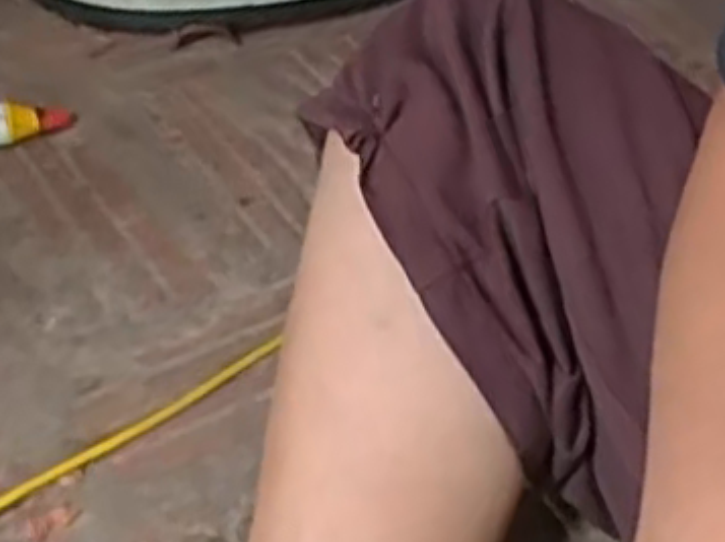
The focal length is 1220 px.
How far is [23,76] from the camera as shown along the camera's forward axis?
0.776 metres

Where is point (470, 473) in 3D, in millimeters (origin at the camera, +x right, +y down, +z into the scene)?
(35, 67, 401)

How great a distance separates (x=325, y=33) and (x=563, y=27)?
0.400m

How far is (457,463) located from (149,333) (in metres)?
0.255

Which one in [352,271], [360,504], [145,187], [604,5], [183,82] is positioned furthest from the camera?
[604,5]

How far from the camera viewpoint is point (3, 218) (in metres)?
0.682

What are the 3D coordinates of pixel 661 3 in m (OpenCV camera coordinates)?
(0.224, -0.201, 0.903)

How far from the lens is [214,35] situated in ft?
2.625

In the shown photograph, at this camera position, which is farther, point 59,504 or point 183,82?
point 183,82

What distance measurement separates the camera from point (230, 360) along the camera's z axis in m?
0.605

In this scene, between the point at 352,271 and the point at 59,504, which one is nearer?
the point at 352,271

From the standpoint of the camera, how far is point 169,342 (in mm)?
610

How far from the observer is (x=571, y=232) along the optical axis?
41.2 cm

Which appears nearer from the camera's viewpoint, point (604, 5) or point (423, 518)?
point (423, 518)

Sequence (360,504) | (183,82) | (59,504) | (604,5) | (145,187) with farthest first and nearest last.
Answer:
(604,5), (183,82), (145,187), (59,504), (360,504)

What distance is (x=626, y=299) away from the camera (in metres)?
0.411

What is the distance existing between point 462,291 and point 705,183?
0.315 feet

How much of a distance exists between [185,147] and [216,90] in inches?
2.20

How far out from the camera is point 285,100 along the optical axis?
0.770 metres

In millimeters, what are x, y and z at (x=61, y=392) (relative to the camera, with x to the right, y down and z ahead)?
(-142, 58, 588)

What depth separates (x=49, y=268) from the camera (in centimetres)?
64.9

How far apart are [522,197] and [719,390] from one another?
13.3 centimetres

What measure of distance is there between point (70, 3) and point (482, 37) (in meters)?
0.454
